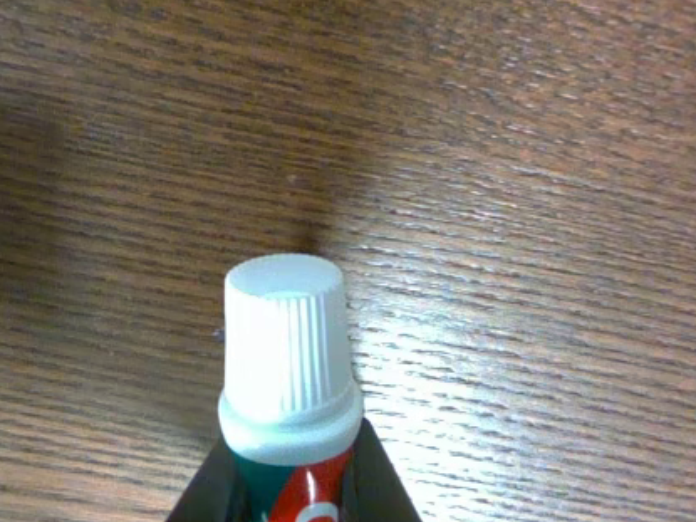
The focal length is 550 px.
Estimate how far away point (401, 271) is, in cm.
8.6
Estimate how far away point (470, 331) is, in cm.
9.1
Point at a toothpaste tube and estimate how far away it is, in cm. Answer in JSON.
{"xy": [290, 403], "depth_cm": 7.0}
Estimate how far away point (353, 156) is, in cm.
8.0
